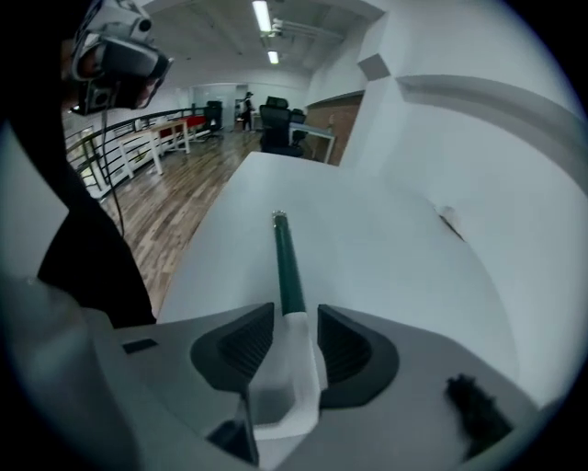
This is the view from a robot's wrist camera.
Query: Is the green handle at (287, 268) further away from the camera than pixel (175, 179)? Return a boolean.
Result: false
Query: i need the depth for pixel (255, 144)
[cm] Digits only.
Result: 301.8
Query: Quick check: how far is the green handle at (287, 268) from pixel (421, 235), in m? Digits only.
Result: 0.390
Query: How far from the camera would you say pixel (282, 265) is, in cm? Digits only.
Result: 15.2
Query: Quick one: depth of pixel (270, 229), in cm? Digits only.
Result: 21.4
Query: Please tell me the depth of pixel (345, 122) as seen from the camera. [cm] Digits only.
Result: 164.2
